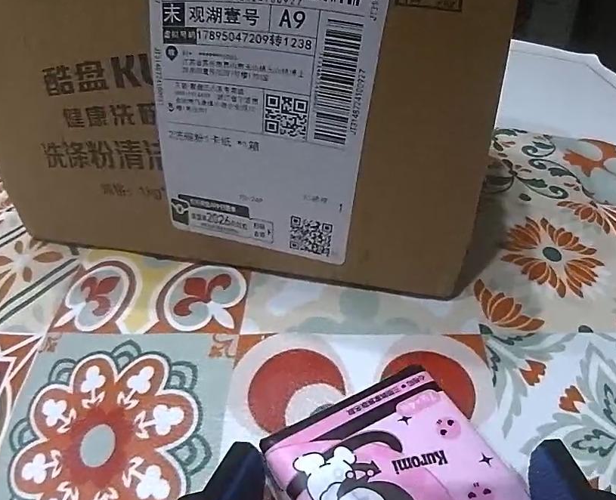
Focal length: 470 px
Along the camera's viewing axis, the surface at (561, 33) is 281 cm out.
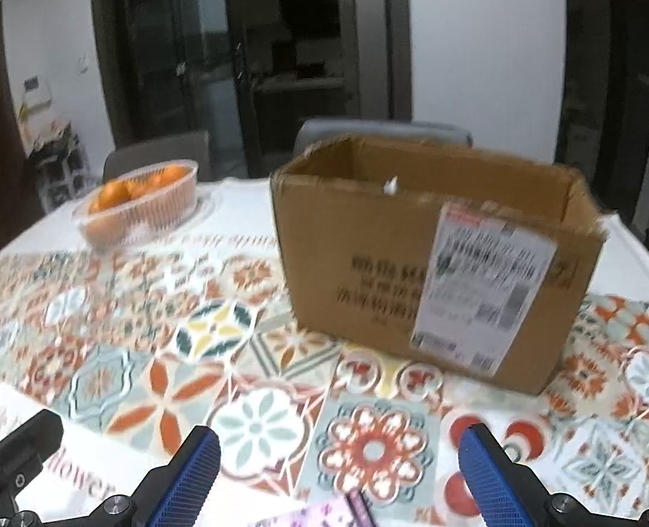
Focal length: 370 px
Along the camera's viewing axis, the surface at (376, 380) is 28 cm out.
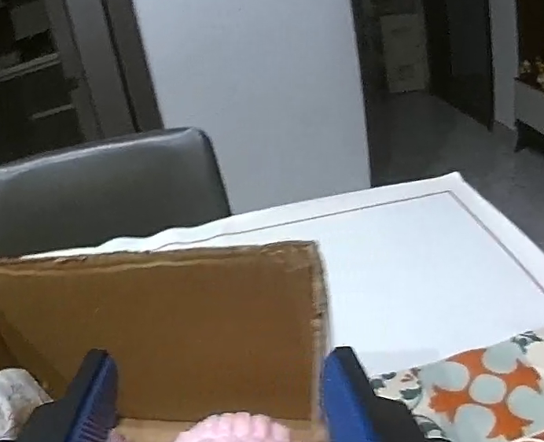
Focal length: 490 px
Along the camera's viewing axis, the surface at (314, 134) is 144 cm out.
